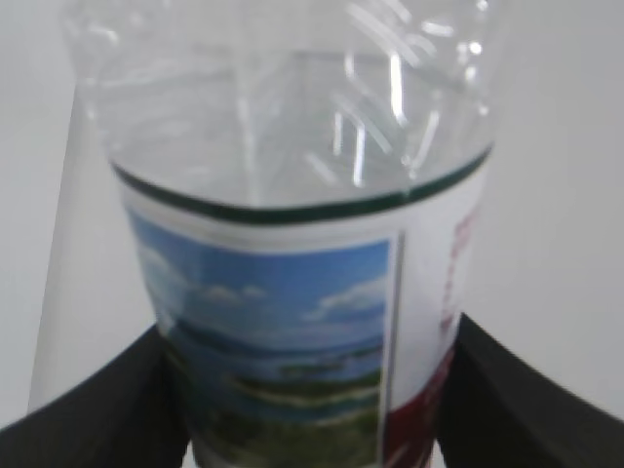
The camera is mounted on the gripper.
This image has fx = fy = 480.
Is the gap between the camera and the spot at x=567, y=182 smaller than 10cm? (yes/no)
no
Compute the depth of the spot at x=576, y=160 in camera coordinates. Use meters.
0.28m
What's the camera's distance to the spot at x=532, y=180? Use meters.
0.29m
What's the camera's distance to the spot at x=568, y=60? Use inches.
11in
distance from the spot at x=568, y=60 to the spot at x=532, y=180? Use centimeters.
7cm
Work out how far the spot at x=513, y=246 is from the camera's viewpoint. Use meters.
0.28m
